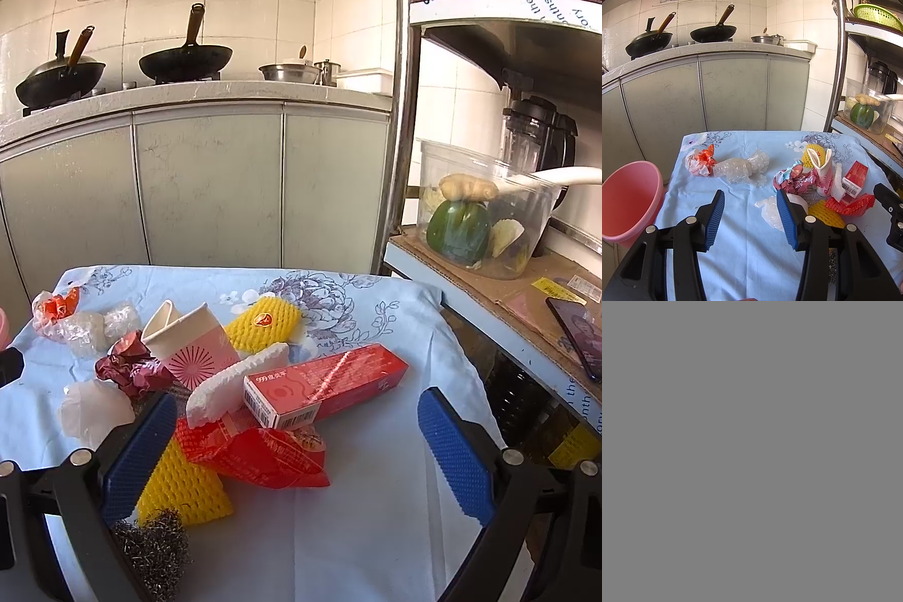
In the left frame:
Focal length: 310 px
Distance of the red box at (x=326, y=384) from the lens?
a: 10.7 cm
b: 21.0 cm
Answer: b
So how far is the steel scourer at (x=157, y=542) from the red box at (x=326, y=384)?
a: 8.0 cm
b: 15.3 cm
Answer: b
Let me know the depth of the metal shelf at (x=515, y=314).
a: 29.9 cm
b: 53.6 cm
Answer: a
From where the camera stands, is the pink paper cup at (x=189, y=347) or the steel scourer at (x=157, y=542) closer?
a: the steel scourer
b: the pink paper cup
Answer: a
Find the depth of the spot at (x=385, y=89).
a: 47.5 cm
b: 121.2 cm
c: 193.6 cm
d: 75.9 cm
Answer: d
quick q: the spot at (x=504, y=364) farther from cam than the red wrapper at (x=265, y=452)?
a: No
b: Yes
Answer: b
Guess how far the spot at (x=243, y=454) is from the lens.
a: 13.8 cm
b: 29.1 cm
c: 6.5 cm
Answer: a
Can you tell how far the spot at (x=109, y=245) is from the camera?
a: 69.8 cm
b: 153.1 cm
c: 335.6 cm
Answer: a
